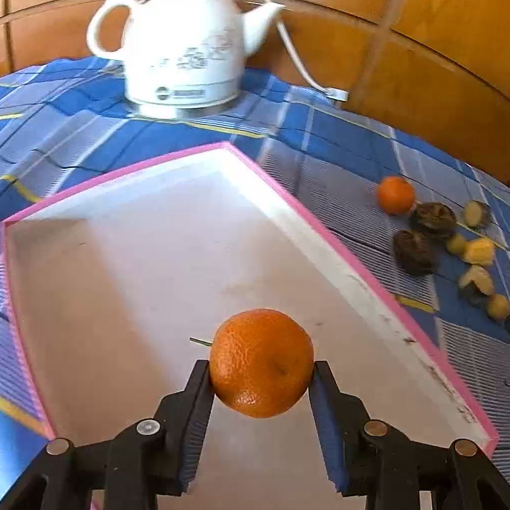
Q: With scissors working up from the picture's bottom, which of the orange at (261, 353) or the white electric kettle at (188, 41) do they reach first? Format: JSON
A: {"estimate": "the orange"}
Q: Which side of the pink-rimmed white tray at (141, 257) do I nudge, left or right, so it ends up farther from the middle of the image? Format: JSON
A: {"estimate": "right"}
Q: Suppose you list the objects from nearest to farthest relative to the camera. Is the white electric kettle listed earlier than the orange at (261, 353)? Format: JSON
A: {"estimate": "no"}
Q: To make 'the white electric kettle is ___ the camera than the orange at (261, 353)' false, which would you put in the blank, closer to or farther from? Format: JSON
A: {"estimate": "closer to"}
